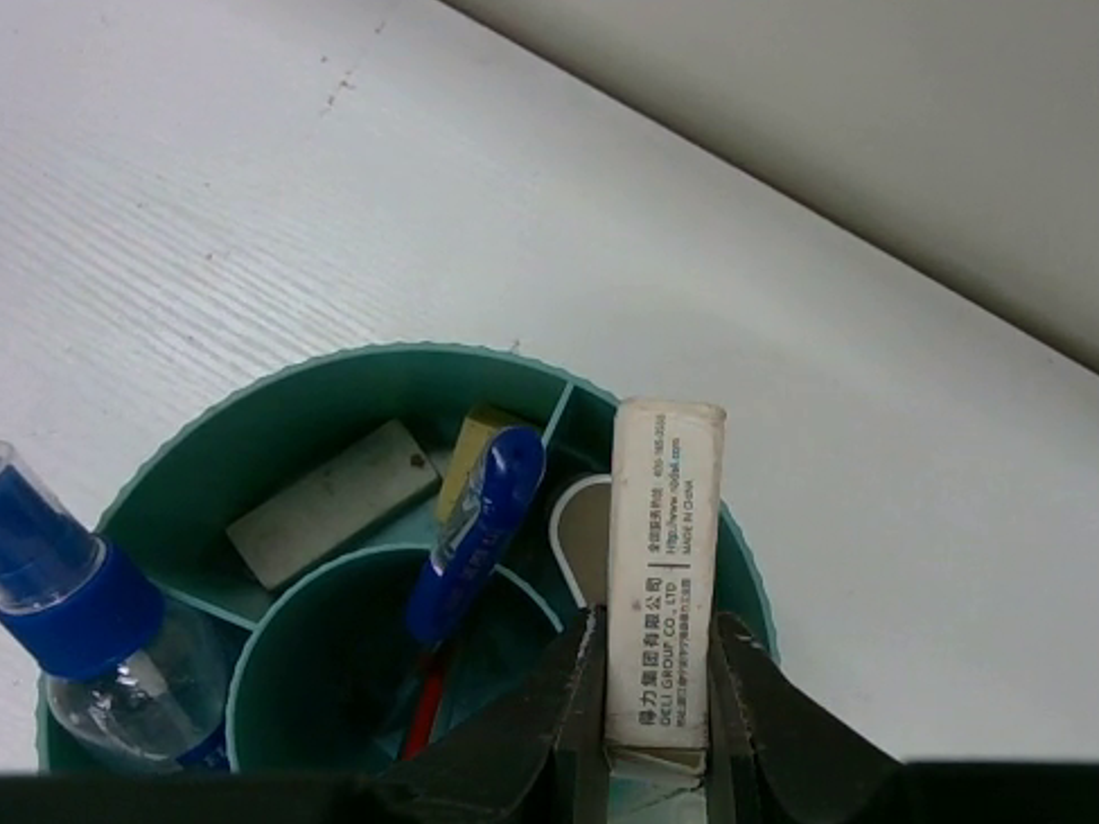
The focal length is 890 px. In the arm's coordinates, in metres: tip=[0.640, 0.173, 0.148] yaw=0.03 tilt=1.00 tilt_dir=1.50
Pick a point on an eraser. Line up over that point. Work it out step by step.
Eraser: at (384, 472)
Where the gripper would land: (655, 628)
Error right in the picture ≈ -0.059 m
Error up in the picture ≈ 0.041 m
Picture right, in the arm's axes = (cos(yaw), sin(yaw)) = (cos(0.03), sin(0.03)) = (1.000, 0.030)
Picture up, in the arm's axes = (-sin(yaw), cos(yaw)) = (-0.030, 1.000)
Move = error right · picture right + error up · picture up = -0.059 · (1.000, 0.030) + 0.041 · (-0.030, 1.000) = (-0.060, 0.039) m
Target = tip + move = (0.640, 0.173) + (-0.060, 0.039) = (0.580, 0.212) m
Distance to move = √((-0.060)² + 0.039²) = 0.072 m
Lined up before moving (within 0.02 m)? 0.072 ≥ 0.02, so no
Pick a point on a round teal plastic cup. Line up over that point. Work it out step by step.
Round teal plastic cup: at (299, 416)
Where the gripper would land: (655, 628)
Error right in the picture ≈ -0.074 m
Error up in the picture ≈ 0.048 m
Picture right, in the arm's axes = (cos(yaw), sin(yaw)) = (cos(0.03), sin(0.03)) = (1.000, 0.030)
Picture up, in the arm's axes = (-sin(yaw), cos(yaw)) = (-0.030, 1.000)
Move = error right · picture right + error up · picture up = -0.074 · (1.000, 0.030) + 0.048 · (-0.030, 1.000) = (-0.075, 0.046) m
Target = tip + move = (0.640, 0.173) + (-0.075, 0.046) = (0.565, 0.219) m
Distance to move = √((-0.075)² + 0.046²) = 0.088 m
Lined up before moving (within 0.02 m)? 0.088 ≥ 0.02, so no
